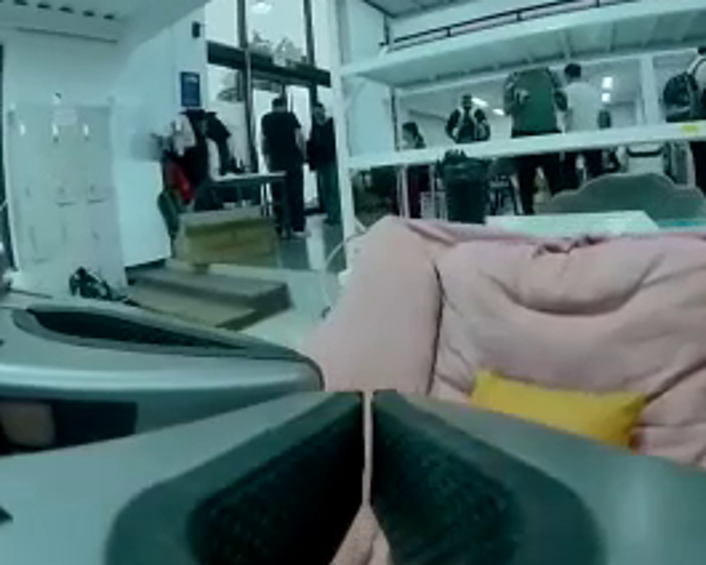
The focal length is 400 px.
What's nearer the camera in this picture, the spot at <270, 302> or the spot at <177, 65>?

The spot at <270, 302>, I think.

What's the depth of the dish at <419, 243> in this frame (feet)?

The camera can't see the dish from here.

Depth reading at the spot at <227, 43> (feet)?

14.9 feet, roughly.

